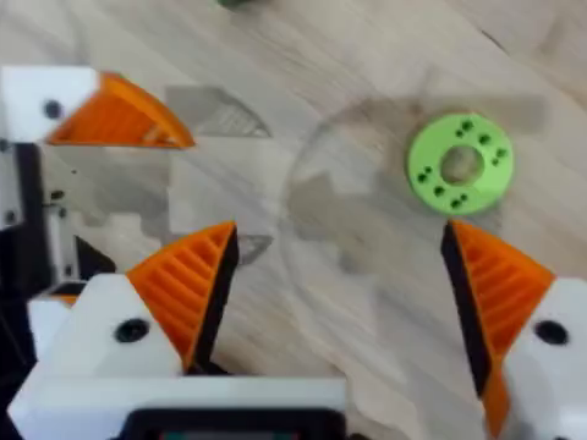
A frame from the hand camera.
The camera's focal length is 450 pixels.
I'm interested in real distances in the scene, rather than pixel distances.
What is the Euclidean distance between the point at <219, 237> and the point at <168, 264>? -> 2.2 cm.
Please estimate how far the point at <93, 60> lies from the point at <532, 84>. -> 39.5 cm.
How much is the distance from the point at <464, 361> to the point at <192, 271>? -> 35.4 cm.
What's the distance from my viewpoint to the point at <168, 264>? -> 16.9 cm.
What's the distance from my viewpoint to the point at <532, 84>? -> 36.9 cm.
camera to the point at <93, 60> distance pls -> 42.6 cm.
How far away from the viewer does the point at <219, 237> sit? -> 17.9 cm.
